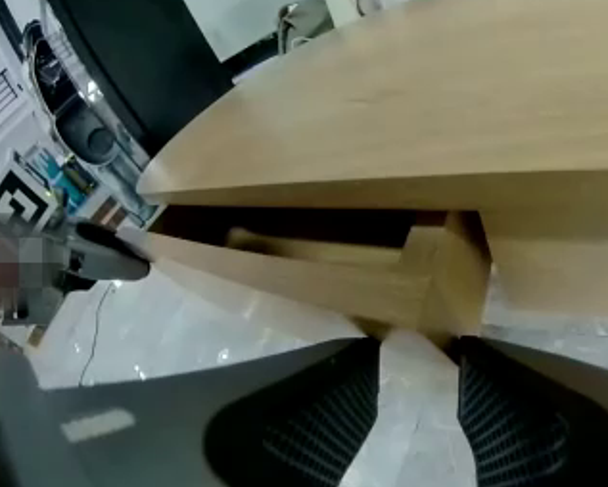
Operator: Find the real distance, not the image one, between the point at (363, 91) and the point at (194, 77). Use millimetres. No need to be exact. Write numbers in words.
Robot: One thousand eight millimetres.
Operator: depth from camera for the point at (194, 77)
Use millimetres. No need to be exact. Write numbers in words.
Robot: Nine hundred thirty-four millimetres.
Operator: depth of the point at (363, 91)
Use millimetres. No need to be exact. Write numbers in words.
Robot: One hundred forty-five millimetres.
Operator: does the point at (509, 52) sit further than 50 millimetres away from the lens
Robot: Yes.
Operator: Find the distance between the point at (516, 160) and the camera. Use millimetres. No need to be exact. Write numbers in words.
Robot: Fifty-seven millimetres.
Operator: Can you tell how far the point at (486, 112) is from the camera? Use millimetres. No need to be exact. Write numbers in words.
Robot: Seventy-five millimetres.
Operator: In this picture, how far from the camera is the point at (350, 115)? Use millimetres. No need to be exact. Write numbers in words.
Robot: One hundred thirty-one millimetres.
Operator: how far away is the point at (518, 181) from the camera in this shot
Use millimetres. No need to be exact. Write numbers in words.
Robot: Fifty-seven millimetres.
